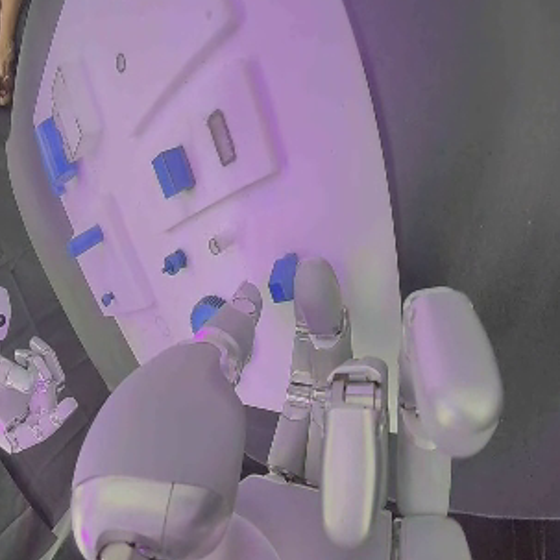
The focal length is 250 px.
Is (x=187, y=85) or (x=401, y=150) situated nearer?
(x=401, y=150)

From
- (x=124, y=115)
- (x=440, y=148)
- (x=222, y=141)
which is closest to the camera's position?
(x=440, y=148)

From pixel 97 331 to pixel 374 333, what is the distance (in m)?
0.509

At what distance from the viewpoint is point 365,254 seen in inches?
5.10

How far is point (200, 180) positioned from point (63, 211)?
319 millimetres

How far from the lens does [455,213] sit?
105 millimetres

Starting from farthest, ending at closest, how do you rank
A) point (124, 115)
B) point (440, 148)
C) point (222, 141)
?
point (124, 115)
point (222, 141)
point (440, 148)

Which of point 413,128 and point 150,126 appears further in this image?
point 150,126

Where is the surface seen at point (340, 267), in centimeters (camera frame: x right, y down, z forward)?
(3.4, -0.6, 13.9)

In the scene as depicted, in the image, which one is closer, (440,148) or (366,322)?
(440,148)

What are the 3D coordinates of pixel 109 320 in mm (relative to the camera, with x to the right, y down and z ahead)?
(-281, 45, 353)

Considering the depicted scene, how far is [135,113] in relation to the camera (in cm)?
15.1

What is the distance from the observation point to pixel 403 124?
10.2 cm

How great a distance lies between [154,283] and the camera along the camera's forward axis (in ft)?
0.765

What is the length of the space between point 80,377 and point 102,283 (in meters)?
0.899

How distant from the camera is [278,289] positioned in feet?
0.441

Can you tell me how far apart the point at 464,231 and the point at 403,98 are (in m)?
0.057

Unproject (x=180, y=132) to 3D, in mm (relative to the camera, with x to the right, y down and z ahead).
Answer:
(-60, -76, 142)

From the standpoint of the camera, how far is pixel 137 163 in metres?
0.177

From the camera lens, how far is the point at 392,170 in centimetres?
11.2

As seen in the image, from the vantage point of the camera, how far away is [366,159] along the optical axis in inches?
4.40

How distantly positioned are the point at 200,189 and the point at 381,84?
112 mm

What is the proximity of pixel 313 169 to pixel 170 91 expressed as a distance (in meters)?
0.098
